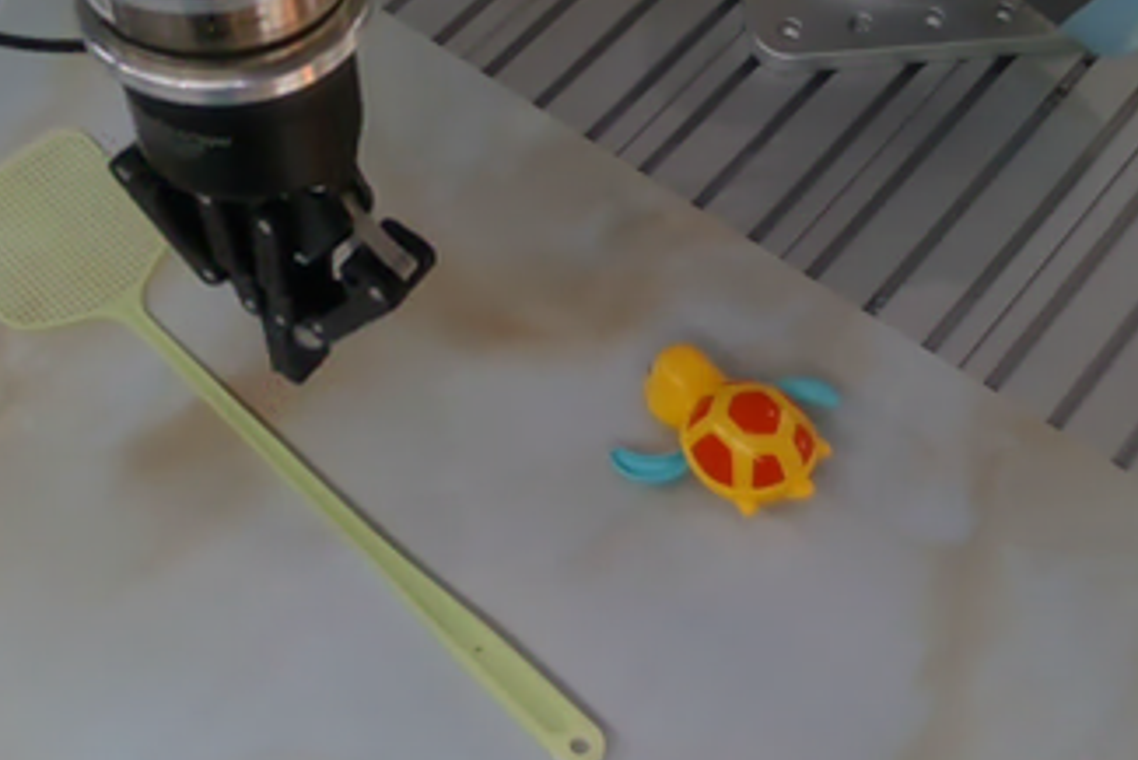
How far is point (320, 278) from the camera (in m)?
0.595
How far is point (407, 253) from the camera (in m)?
0.546
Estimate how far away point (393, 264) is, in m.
0.543
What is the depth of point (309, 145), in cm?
50.5
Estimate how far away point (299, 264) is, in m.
0.564
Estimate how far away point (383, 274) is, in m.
0.542
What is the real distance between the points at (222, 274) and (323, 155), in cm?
10.1
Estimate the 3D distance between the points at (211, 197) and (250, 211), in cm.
1.4
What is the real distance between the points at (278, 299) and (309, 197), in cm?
6.6
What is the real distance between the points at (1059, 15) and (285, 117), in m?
0.564
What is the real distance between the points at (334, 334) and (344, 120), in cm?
9.4
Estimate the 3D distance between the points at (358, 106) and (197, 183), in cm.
5.7
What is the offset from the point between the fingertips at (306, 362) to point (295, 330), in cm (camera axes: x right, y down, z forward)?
0.3, -1.0, -4.0
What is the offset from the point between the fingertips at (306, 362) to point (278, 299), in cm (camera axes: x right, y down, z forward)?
-0.2, -2.1, -5.0
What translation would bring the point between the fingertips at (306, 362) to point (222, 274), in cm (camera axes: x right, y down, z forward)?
-2.4, -3.1, -4.0
